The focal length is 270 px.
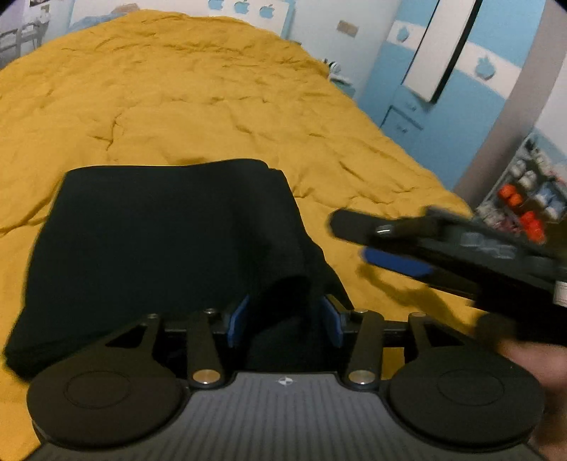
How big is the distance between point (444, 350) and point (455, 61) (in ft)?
5.667

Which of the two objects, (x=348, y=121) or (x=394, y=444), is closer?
(x=394, y=444)

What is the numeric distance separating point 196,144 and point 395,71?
73.79 inches

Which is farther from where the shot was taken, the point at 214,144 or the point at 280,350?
the point at 214,144

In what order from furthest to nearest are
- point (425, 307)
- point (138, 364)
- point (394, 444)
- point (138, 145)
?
point (138, 145), point (425, 307), point (138, 364), point (394, 444)

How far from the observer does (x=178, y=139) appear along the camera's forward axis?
0.328m

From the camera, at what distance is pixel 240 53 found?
0.955 metres

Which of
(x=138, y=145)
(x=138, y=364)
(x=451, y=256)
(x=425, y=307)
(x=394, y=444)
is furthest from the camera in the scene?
(x=138, y=145)

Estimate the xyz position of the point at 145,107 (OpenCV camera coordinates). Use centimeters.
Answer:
(-25.1, -23.0, 39.0)

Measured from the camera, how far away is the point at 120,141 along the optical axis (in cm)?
30.1

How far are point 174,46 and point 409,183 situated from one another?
1060 mm

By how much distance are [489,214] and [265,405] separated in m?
1.798

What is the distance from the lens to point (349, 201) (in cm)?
33.5

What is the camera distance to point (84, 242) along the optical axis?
0.159 m

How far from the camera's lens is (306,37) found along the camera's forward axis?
1503mm

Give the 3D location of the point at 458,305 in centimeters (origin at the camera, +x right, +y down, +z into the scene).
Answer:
(19.3, 7.8, 24.1)

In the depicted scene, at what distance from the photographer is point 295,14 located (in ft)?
4.424

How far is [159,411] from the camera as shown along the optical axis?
0.048m

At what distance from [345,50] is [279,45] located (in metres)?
0.901

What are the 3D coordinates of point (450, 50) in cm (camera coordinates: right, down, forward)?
(99.7, -110.7, 105.6)

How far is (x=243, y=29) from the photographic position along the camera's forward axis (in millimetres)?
1030

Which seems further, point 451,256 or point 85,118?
point 85,118

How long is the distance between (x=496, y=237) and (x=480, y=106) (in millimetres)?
1463
